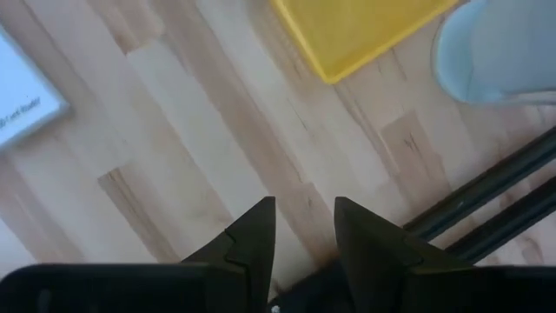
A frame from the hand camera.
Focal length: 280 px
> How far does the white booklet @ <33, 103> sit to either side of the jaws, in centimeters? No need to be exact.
Left: 21 cm
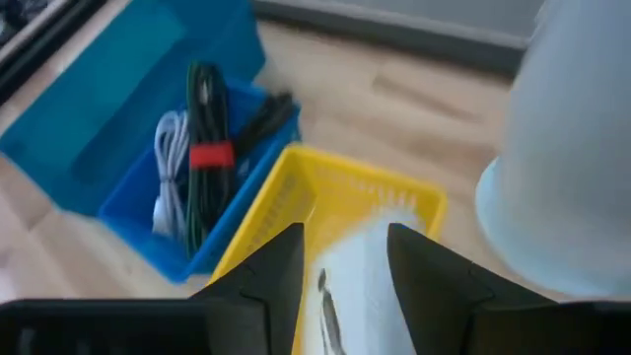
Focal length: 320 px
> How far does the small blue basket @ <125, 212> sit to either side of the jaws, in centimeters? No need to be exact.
Left: 17 cm
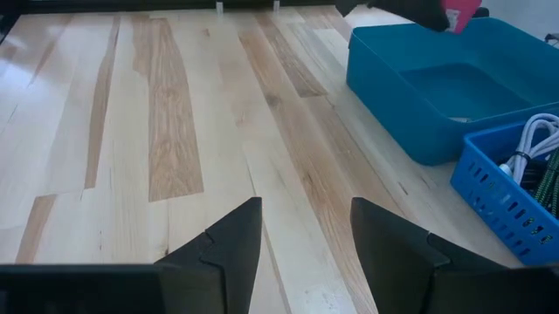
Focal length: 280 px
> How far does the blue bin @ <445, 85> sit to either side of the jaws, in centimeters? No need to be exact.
Right: 23 cm
